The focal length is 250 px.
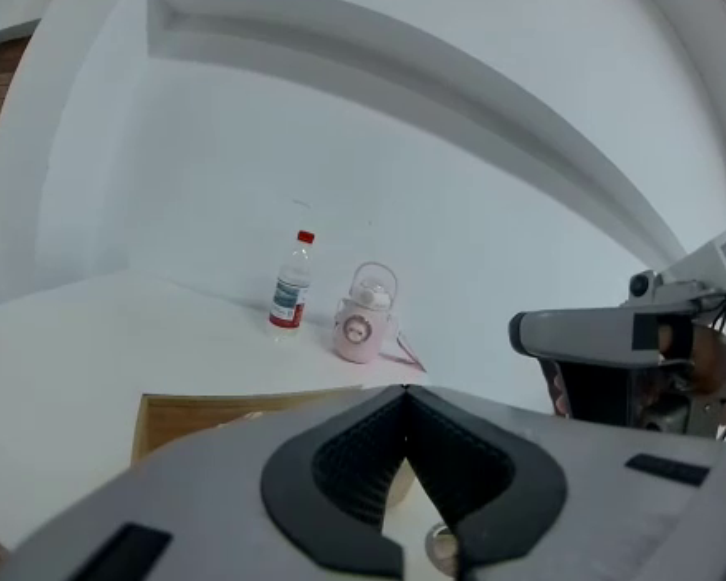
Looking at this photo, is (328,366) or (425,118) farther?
(425,118)

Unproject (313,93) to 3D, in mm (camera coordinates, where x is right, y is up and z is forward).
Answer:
(-138, 474, 509)

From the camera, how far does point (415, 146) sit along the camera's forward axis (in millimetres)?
566

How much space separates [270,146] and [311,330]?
1.481ft

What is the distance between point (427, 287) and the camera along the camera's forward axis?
0.668 metres

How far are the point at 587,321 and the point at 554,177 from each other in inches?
32.72

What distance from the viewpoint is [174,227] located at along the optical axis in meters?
0.560

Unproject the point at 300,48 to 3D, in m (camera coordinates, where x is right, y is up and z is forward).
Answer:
(-0.185, 0.599, 0.470)

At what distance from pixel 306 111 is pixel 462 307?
673 millimetres

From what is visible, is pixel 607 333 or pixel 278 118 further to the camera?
pixel 278 118

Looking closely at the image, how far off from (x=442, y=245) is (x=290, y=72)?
60.3 centimetres

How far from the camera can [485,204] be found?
0.624 meters

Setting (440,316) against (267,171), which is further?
(440,316)

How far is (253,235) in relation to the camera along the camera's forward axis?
0.589m

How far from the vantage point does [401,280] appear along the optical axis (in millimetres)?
656

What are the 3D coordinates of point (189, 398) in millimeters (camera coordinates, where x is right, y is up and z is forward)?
(-154, -95, 196)

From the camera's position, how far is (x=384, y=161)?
22.47 inches

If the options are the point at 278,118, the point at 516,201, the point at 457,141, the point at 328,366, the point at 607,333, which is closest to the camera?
the point at 607,333

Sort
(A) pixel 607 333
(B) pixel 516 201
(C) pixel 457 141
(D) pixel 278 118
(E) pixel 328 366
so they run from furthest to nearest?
(B) pixel 516 201 → (C) pixel 457 141 → (D) pixel 278 118 → (E) pixel 328 366 → (A) pixel 607 333

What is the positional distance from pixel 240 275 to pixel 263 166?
0.271m

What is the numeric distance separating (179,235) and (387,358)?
0.595 m

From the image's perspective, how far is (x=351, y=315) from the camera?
1.596 feet

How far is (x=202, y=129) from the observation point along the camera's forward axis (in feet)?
1.657
